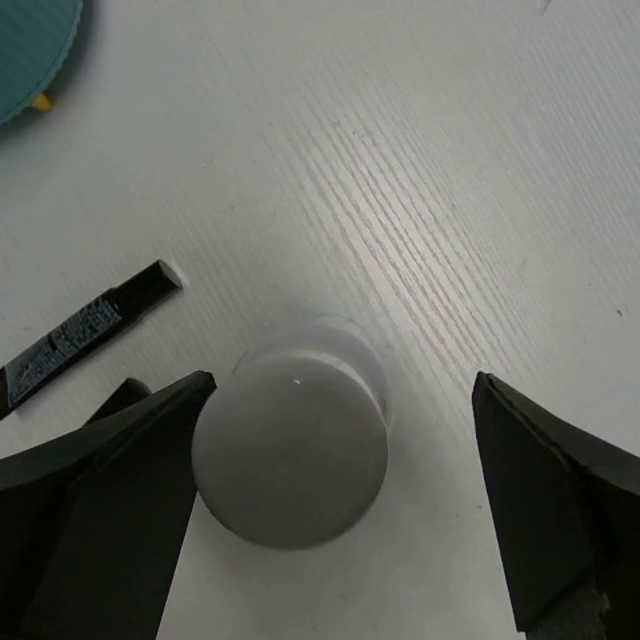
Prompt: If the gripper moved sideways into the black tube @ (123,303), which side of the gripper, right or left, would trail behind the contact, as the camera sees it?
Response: Right

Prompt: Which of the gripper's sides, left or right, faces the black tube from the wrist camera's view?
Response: Left

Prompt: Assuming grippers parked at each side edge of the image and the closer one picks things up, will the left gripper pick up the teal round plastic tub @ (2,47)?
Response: Yes

